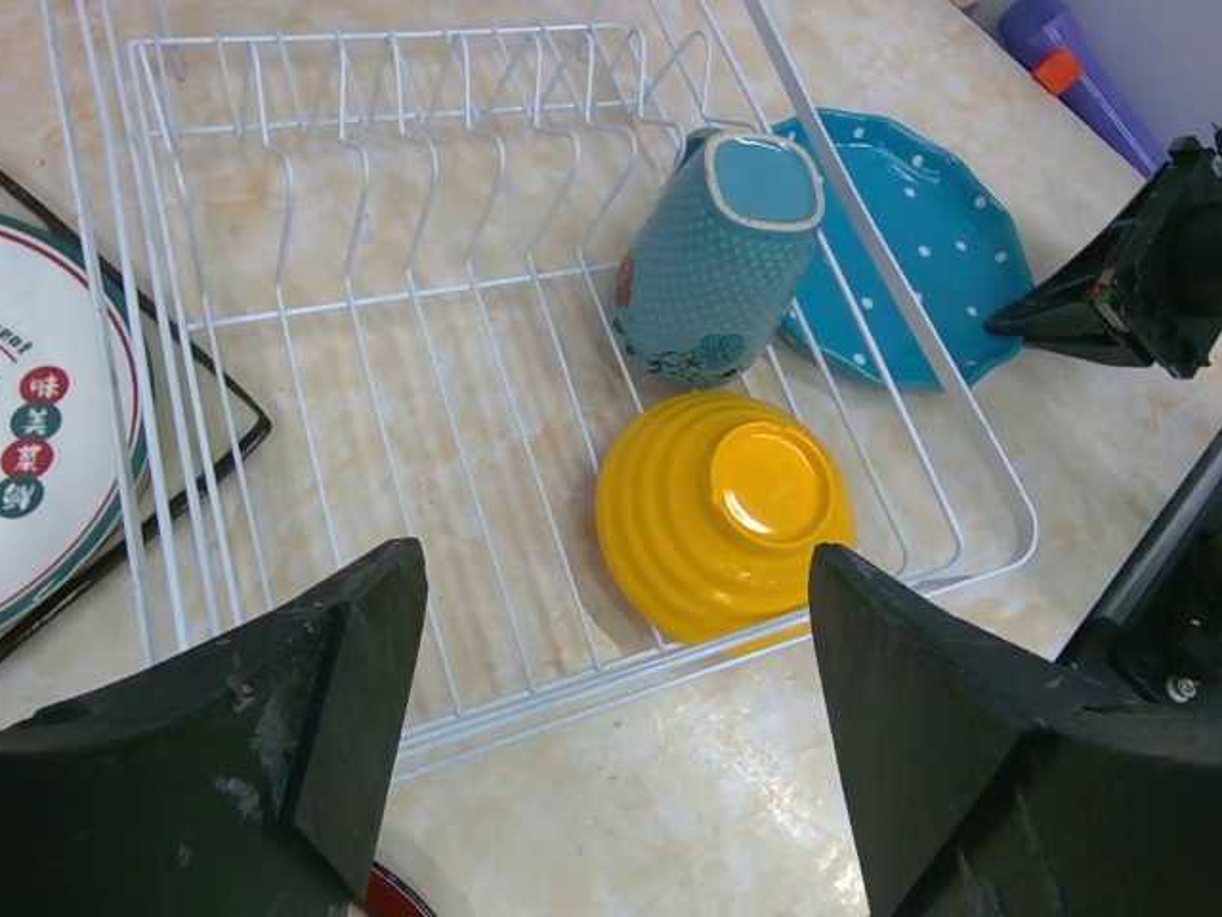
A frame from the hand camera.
A gripper closing on the blue-grey mug needs an opening of about 2.7 in.
To grasp the yellow bowl, the gripper must open about 4.1 in.
Of the two, the yellow bowl and the blue polka-dot plate @ (949, 230), the farther is the blue polka-dot plate.
From one end to the other, the blue-grey mug is roughly 4.4 in.
